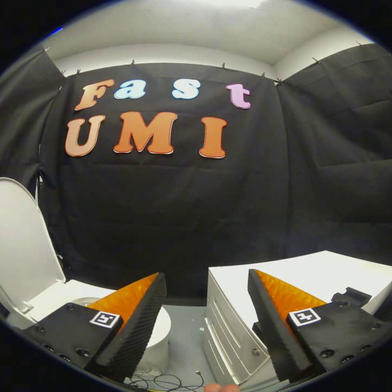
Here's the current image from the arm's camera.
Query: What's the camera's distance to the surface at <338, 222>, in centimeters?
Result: 78.4 cm
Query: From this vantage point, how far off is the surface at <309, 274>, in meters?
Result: 0.429 m
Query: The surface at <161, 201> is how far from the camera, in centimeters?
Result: 106.3 cm
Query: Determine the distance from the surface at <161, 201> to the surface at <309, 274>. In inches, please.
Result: 35.3 in
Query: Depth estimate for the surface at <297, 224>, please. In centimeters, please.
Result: 107.0 cm
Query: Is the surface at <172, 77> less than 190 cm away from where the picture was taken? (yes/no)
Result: yes
